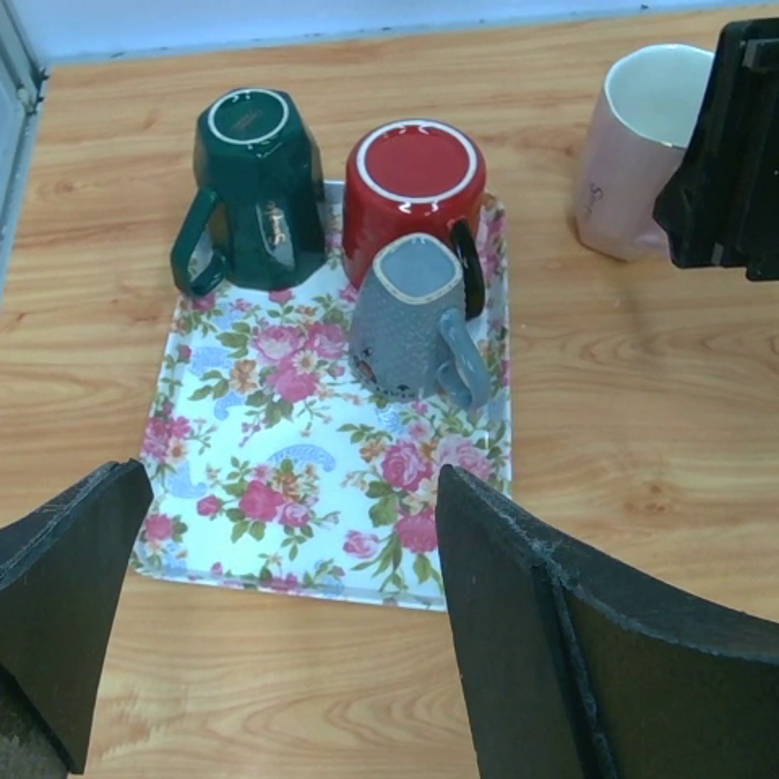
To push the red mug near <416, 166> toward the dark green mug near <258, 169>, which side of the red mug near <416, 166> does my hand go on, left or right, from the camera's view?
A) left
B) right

B

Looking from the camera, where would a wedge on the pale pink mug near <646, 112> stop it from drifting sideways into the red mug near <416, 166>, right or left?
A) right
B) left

B

